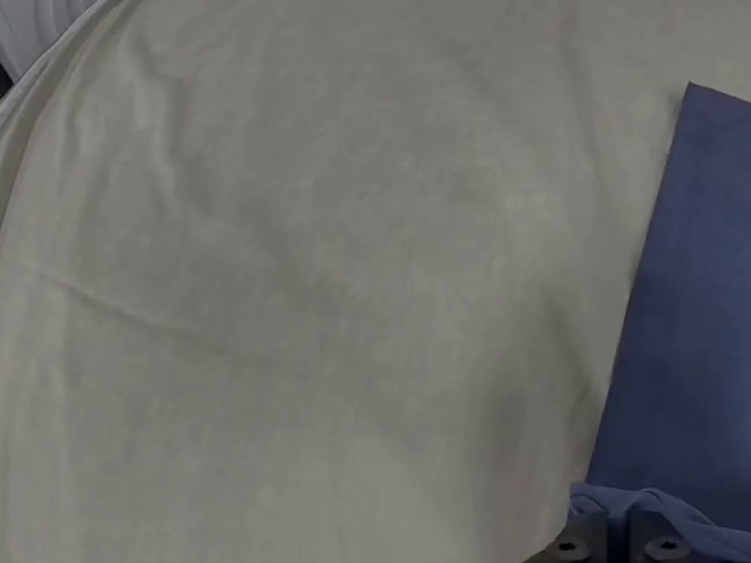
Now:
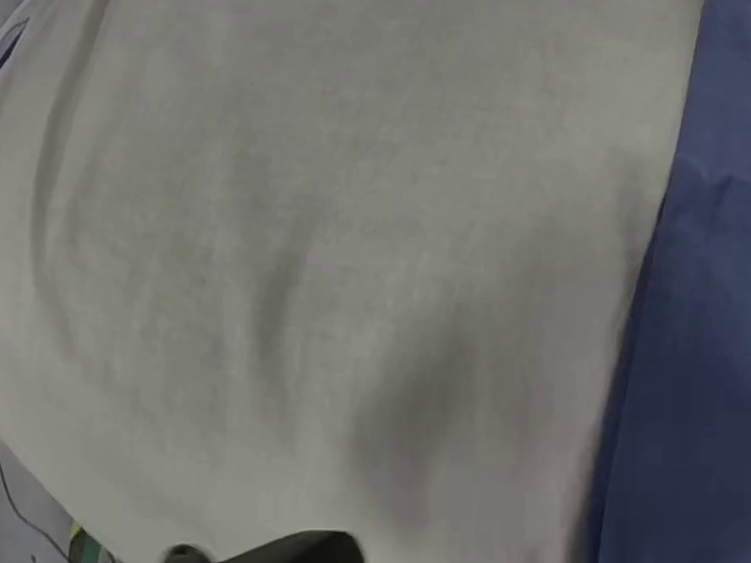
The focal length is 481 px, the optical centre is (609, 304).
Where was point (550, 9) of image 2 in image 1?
[329, 442]
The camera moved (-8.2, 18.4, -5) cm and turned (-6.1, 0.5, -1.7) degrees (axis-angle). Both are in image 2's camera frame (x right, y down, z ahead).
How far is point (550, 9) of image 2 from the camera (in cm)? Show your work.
Match in image 1: (329, 442)
Lens distortion: too large to triangulate
Depth ≈ 21.6 cm
